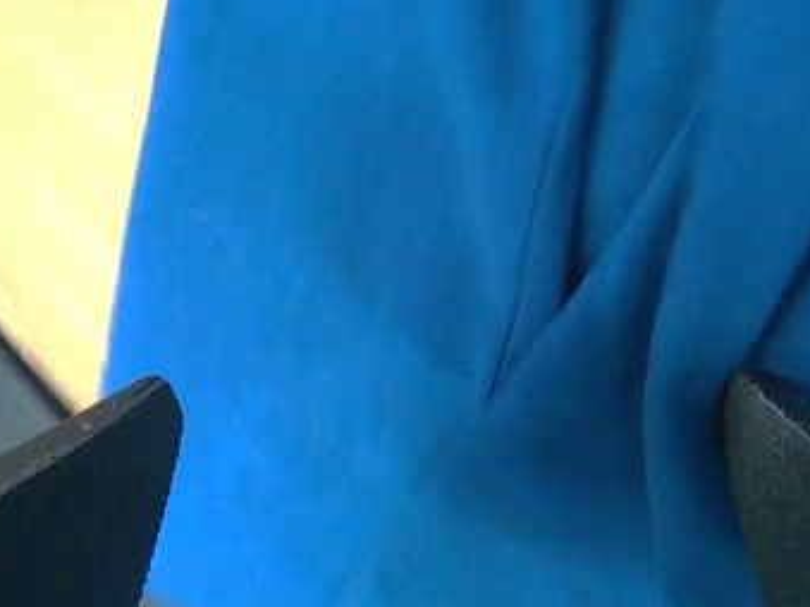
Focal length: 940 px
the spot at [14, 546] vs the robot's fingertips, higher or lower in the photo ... lower
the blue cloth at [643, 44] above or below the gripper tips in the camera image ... above
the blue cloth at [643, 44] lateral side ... right
